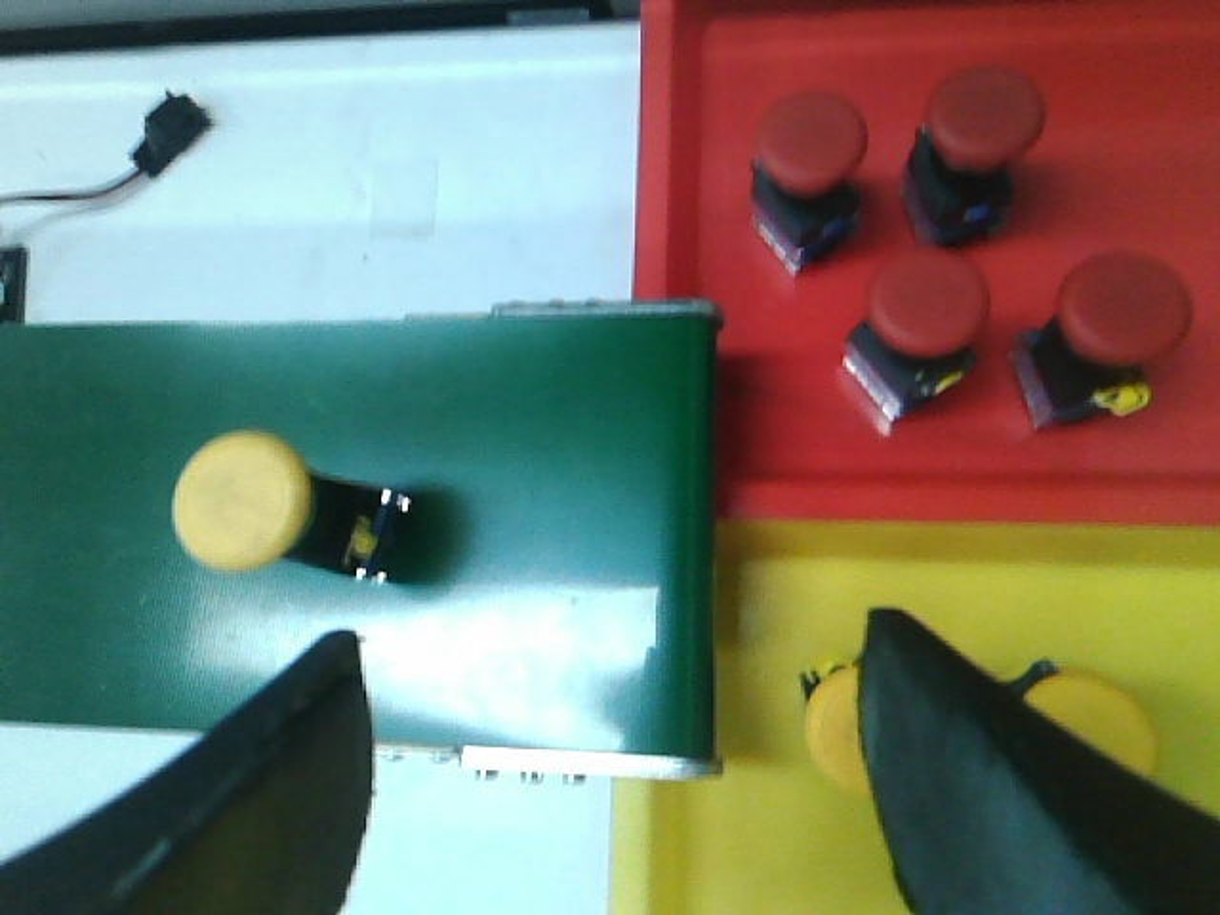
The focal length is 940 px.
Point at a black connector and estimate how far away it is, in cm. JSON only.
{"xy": [176, 122], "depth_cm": 44.2}
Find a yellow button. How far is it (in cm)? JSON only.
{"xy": [243, 496], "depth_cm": 25.5}
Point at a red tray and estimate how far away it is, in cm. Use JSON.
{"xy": [1119, 172], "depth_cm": 37.7}
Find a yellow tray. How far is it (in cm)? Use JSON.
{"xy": [1112, 601], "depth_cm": 34.0}
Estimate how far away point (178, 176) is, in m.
0.448
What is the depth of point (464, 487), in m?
0.316
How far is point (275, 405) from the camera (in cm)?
33.3
